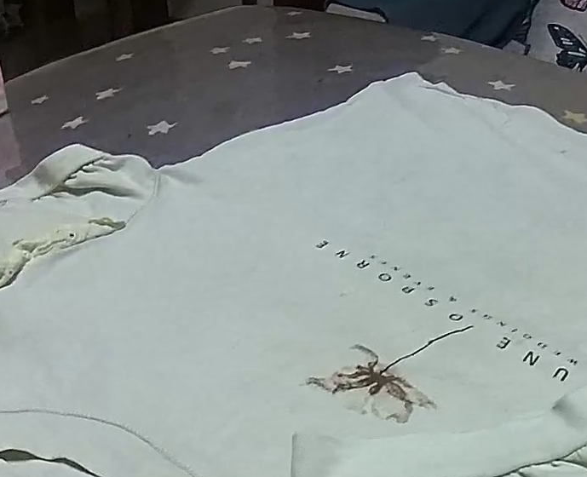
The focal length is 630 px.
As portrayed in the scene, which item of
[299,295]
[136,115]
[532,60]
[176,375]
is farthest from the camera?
[532,60]

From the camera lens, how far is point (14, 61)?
3602 mm

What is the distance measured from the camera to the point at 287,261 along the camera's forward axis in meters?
0.300

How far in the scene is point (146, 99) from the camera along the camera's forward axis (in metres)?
0.525

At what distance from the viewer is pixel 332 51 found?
0.610 meters

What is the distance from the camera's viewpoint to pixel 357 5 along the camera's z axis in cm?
149.4

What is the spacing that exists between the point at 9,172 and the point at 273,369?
0.971 feet

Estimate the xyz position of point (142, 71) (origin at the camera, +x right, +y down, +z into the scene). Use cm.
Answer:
(-15.0, -16.7, 60.0)

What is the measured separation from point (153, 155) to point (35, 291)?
167 millimetres

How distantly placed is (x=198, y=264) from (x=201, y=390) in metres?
0.084

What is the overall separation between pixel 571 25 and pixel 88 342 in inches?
60.50

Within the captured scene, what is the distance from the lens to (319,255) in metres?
0.302

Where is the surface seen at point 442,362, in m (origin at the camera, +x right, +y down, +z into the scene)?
(0.057, 0.047, 0.234)

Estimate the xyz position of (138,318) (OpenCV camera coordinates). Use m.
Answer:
(-0.067, 0.032, 0.266)

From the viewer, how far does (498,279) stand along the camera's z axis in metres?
0.279

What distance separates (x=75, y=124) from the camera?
49.2 cm

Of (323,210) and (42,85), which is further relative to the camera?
(42,85)

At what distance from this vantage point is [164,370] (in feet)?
0.785

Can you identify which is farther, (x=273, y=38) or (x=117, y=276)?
(x=273, y=38)

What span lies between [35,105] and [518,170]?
43.1 centimetres

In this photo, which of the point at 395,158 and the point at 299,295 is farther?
the point at 395,158

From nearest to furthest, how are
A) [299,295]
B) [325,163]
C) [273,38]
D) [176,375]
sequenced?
[176,375] → [299,295] → [325,163] → [273,38]

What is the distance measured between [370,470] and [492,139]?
0.291 metres
